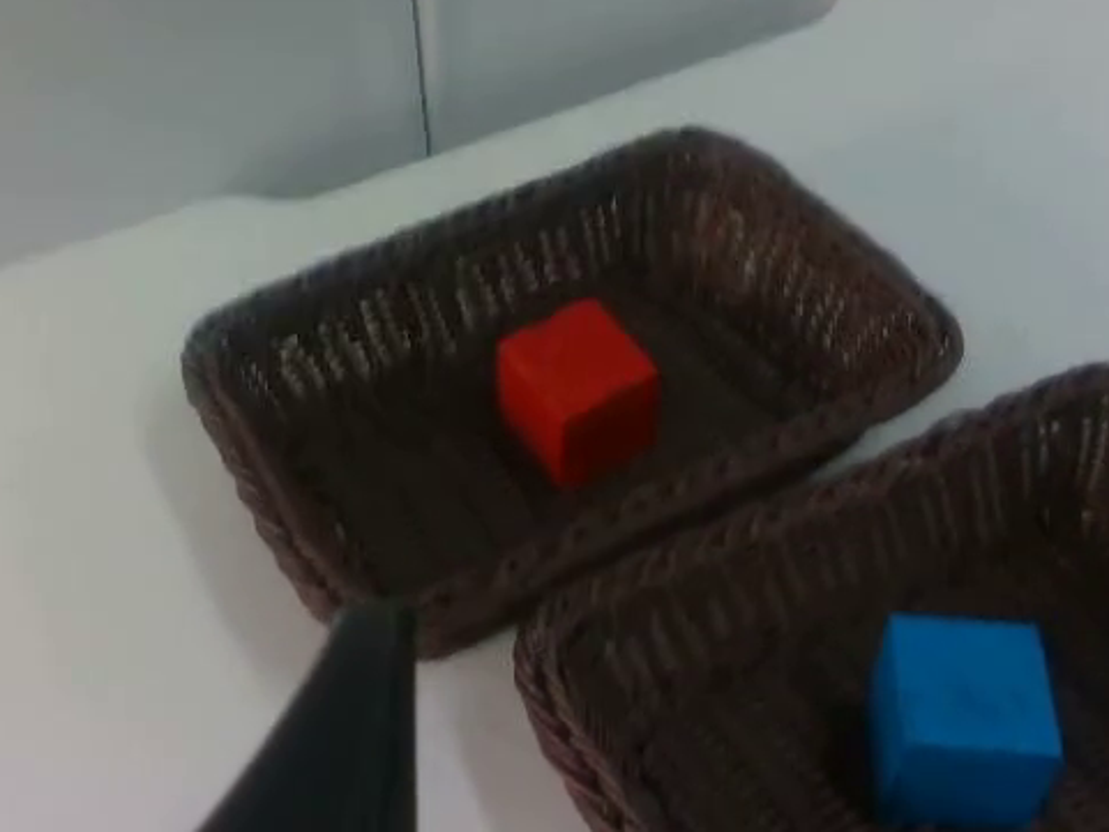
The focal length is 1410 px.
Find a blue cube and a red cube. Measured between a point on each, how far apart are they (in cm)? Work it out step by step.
Blue cube: pixel (964, 729), depth ≈ 46.0 cm
Red cube: pixel (575, 381), depth ≈ 57.5 cm
Offset across the image ≈ 15.4 cm
Depth offset = 57.5 - 46.0 = 11.5 cm
Distance = √(offset across the image² + depth offset²) = √(15.4² + 11.5²) = 19.2 cm
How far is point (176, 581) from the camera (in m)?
0.605
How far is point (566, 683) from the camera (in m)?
0.488
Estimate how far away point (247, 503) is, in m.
0.545
